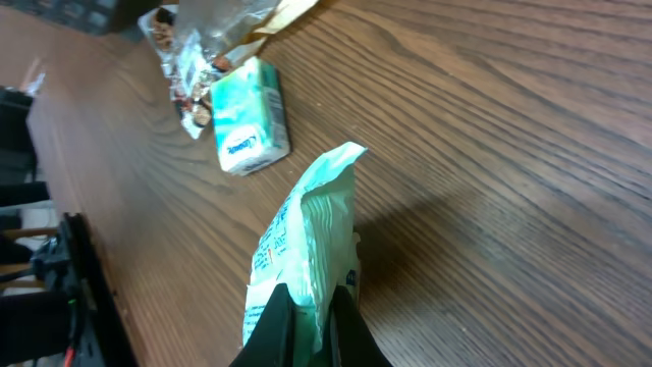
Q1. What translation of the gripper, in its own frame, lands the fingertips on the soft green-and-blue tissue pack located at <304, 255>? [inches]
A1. 0.2 inches to the left, 0.7 inches up, 0.0 inches back

